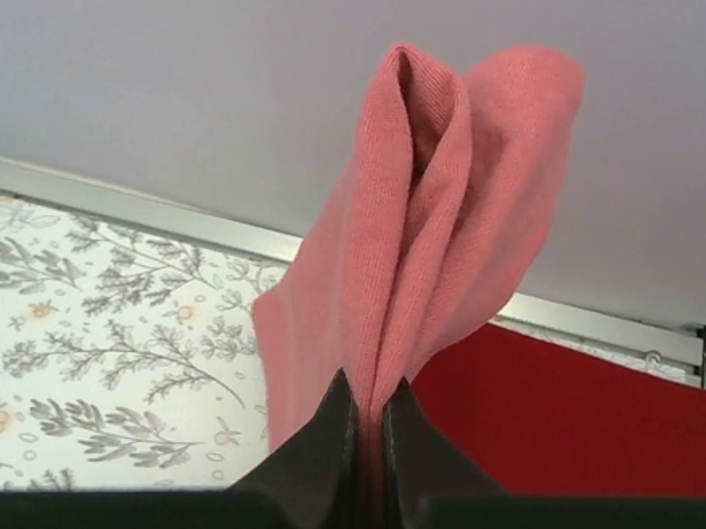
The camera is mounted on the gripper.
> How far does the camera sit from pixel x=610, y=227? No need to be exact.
about 36cm
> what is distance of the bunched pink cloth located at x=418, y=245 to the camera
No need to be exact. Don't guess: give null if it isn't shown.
about 13cm
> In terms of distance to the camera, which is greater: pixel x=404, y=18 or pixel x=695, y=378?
pixel x=695, y=378
